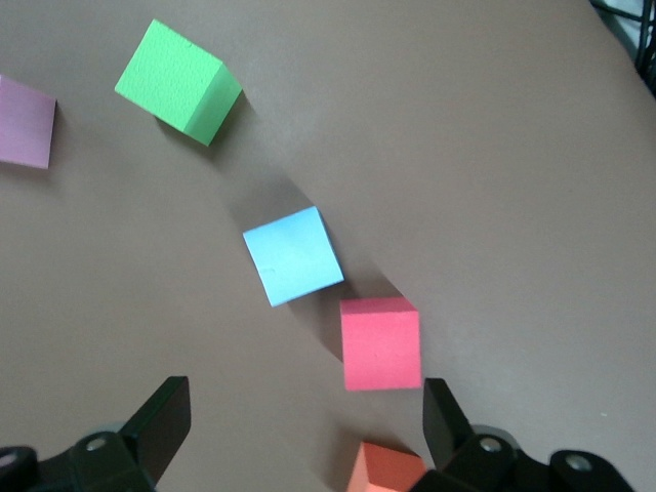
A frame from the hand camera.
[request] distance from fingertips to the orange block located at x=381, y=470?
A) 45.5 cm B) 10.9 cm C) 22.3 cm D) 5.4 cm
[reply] C
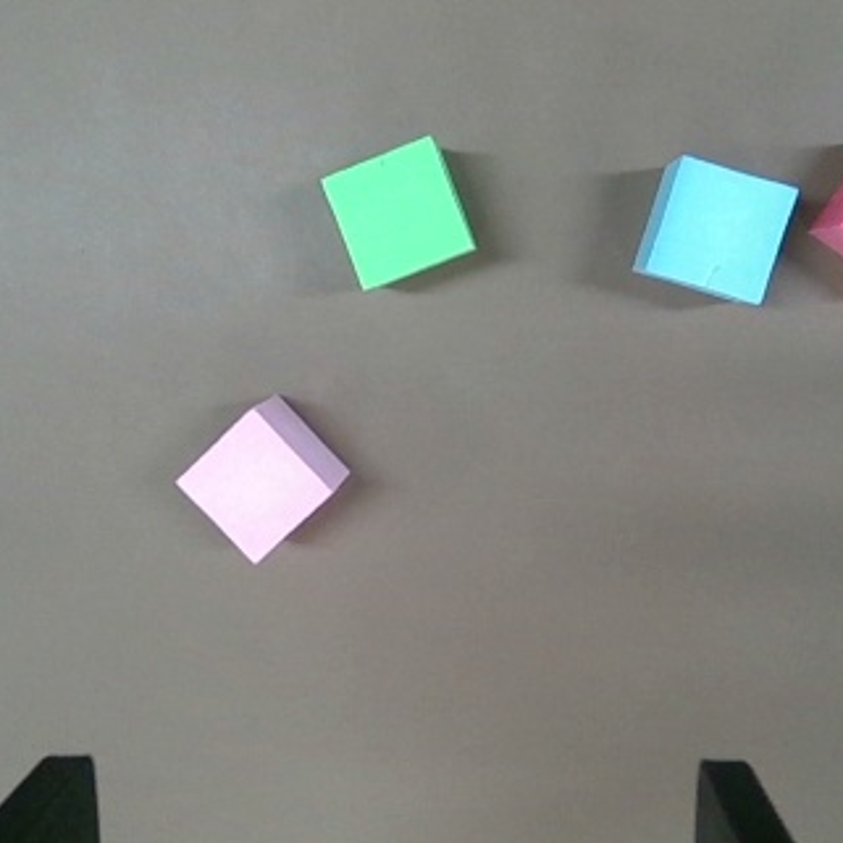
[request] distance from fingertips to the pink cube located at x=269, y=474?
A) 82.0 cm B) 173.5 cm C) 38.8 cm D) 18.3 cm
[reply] C
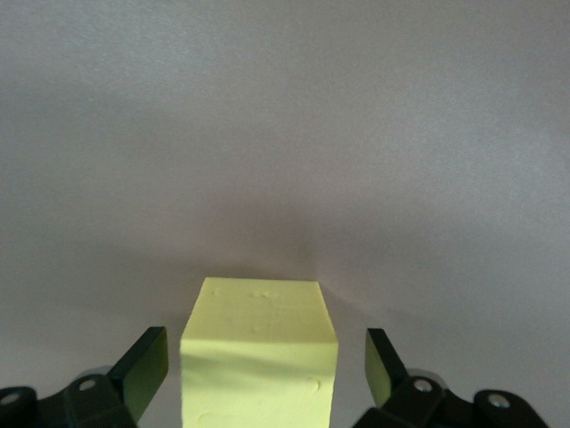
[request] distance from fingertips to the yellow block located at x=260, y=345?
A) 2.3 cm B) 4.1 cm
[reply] B
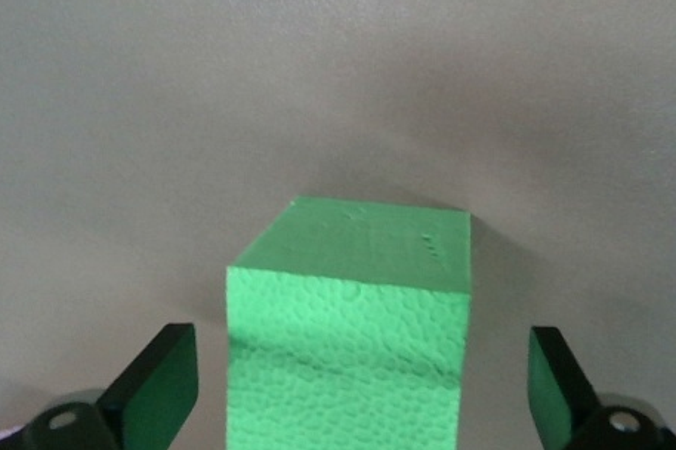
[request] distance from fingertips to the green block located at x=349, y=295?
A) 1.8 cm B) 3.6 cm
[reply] B
